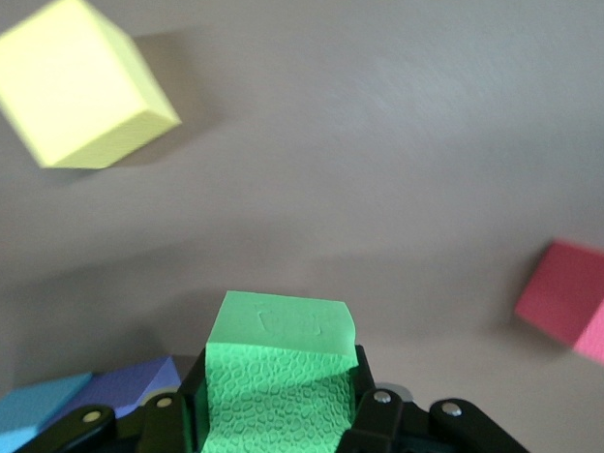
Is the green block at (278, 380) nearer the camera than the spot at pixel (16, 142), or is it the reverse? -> green block at (278, 380)
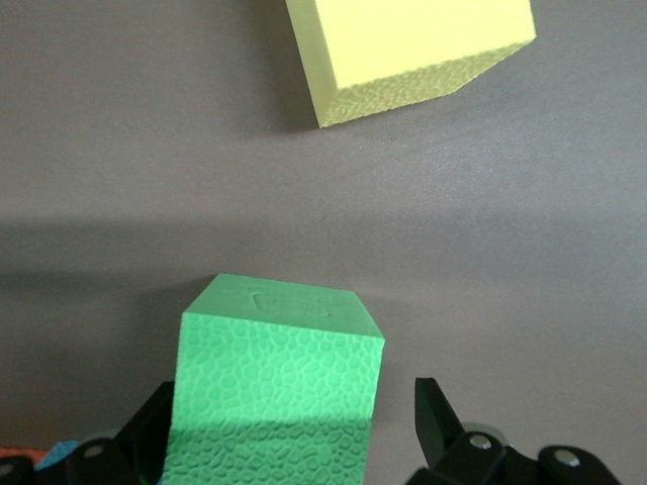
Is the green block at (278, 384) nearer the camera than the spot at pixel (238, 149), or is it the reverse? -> green block at (278, 384)
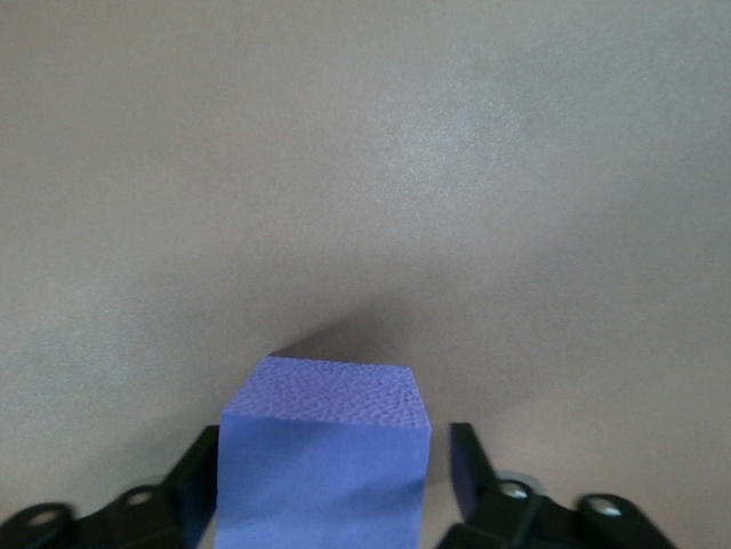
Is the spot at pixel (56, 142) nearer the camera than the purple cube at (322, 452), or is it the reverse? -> purple cube at (322, 452)
